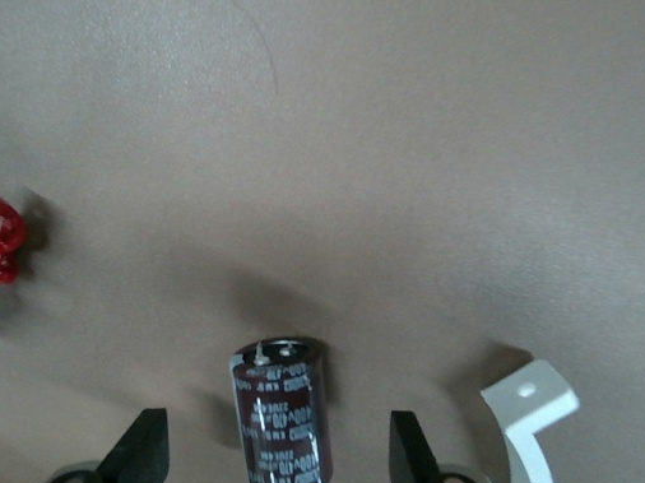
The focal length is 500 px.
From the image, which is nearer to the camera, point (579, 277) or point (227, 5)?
point (227, 5)

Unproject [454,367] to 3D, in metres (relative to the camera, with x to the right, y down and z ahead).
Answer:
(0.047, 0.046, 0.177)

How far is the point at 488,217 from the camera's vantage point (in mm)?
169

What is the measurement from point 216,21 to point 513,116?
3.90 inches

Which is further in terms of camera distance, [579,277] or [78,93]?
[579,277]

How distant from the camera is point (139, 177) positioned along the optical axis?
0.159 m

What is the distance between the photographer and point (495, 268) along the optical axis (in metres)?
0.172

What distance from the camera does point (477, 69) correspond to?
0.525ft

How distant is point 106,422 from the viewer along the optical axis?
173 millimetres

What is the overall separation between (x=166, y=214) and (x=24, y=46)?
2.60 inches

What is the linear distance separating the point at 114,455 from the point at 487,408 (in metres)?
0.129

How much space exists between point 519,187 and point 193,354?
12.5 cm

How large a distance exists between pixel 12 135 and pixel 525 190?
0.168 metres

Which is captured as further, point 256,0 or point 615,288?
point 615,288

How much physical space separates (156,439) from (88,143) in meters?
0.094

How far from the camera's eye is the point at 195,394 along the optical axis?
173 millimetres

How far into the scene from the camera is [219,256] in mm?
165

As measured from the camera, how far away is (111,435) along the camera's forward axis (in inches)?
6.86

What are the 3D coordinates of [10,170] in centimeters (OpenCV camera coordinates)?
(-10.1, -2.3, 15.6)

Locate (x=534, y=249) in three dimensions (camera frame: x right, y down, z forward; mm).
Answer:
(73, 3, 171)

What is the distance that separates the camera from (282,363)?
5.87 inches
